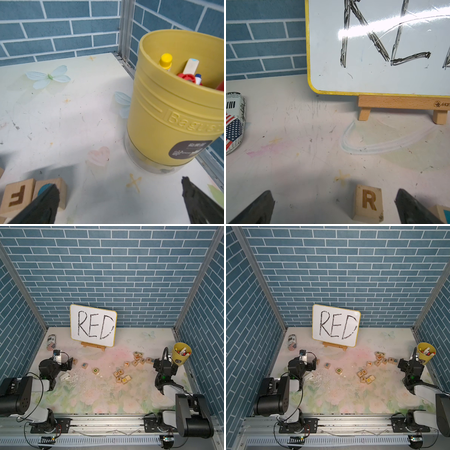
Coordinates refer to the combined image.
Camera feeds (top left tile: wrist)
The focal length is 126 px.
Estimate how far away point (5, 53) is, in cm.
35.6
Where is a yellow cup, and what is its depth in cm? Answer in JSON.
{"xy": [188, 120], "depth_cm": 10.0}
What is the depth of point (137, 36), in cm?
40.5
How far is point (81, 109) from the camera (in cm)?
27.5
